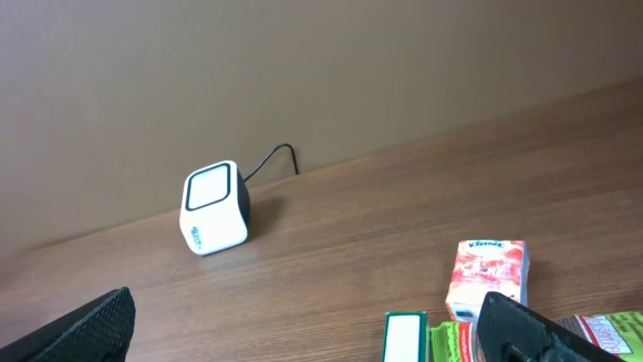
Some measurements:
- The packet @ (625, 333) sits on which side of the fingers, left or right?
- Right.
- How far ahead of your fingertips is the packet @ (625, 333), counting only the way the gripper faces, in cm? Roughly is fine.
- 7 cm from the fingertips.
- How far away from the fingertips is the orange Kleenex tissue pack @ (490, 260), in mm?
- Approximately 244 mm.
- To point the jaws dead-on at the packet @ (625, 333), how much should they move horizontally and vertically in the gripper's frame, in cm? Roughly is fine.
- Move the gripper 18 cm right and 9 cm down.
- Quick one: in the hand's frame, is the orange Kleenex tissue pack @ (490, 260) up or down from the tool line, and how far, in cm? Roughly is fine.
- It's 11 cm down.
